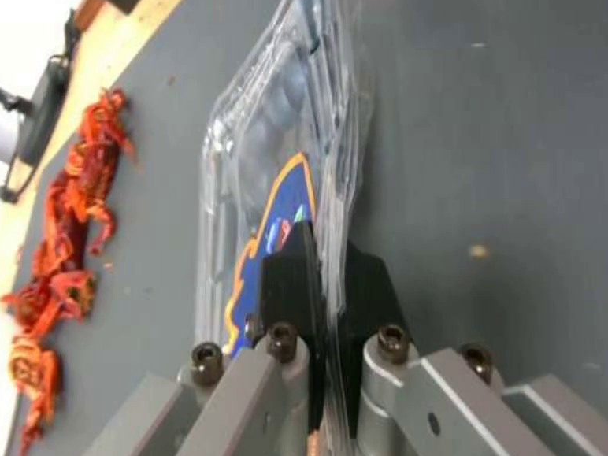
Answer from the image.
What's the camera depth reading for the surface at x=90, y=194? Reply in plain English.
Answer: Looks like 35.4 cm.
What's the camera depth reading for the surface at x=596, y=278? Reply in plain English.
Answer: Looks like 10.7 cm.
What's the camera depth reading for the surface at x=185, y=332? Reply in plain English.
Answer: Looks like 22.2 cm.
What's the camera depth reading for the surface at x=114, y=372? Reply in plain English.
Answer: Looks like 26.5 cm.
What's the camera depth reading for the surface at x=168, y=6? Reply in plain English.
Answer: Looks like 39.1 cm.
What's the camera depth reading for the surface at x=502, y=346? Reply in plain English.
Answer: Looks like 11.8 cm.
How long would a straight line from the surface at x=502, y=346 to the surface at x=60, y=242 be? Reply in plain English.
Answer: roughly 37.5 cm
